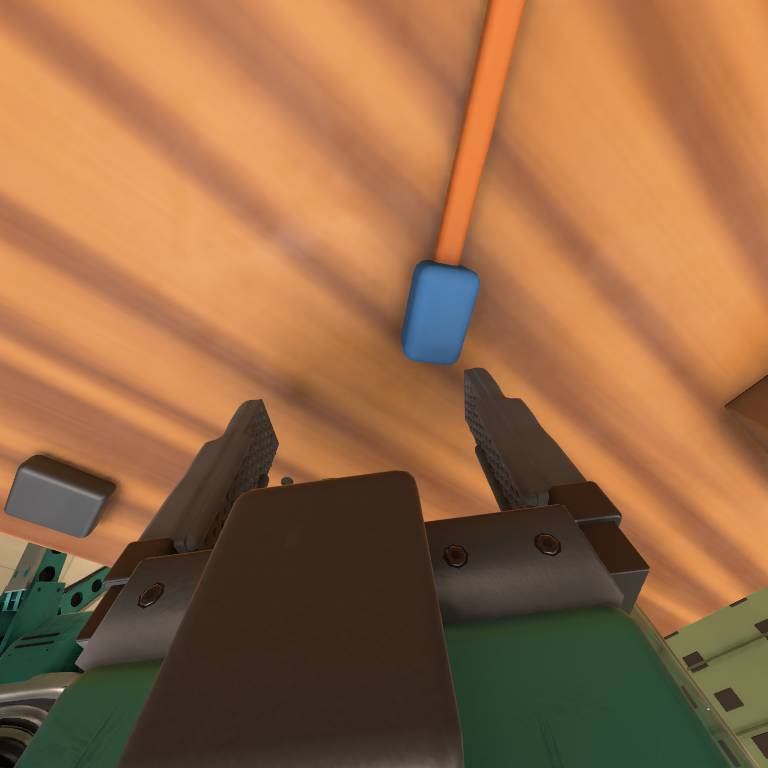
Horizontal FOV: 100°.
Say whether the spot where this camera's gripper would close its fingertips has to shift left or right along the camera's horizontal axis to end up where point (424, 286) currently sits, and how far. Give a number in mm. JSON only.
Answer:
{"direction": "right", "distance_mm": 26}

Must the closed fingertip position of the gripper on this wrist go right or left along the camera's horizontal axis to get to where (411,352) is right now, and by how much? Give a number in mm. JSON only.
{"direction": "right", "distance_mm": 21}

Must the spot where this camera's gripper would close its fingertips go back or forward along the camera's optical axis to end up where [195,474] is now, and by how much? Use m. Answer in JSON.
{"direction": "back", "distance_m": 0.048}

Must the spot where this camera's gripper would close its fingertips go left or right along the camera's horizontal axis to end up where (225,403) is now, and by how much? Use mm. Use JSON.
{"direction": "left", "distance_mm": 83}

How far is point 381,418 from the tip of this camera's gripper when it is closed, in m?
0.041

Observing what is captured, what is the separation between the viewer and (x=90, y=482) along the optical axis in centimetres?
19.9

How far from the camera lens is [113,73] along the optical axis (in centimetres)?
11.9

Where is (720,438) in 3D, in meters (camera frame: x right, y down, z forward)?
(0.229, 0.037, 0.219)

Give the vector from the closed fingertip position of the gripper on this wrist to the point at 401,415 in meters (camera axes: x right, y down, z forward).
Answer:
(0.019, 0.007, 0.039)

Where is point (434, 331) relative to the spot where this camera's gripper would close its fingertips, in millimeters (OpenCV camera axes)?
(31, -36, -12)

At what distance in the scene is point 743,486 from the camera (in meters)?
0.243

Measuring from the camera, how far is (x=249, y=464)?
13.0cm

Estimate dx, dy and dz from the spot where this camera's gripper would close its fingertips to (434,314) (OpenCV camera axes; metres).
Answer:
(0.031, -0.042, -0.016)

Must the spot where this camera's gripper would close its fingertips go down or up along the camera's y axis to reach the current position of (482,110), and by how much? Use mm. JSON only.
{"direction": "up", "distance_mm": 114}

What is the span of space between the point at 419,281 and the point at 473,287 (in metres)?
0.023

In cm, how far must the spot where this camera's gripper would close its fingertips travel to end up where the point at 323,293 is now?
6.1

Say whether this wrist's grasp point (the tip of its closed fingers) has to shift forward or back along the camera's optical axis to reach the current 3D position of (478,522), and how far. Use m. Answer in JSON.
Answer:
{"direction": "back", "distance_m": 0.089}

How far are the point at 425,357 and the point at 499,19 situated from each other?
0.120 m

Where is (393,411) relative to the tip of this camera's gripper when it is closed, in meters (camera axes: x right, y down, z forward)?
(0.014, 0.005, 0.038)

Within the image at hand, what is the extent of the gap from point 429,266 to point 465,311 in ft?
0.082
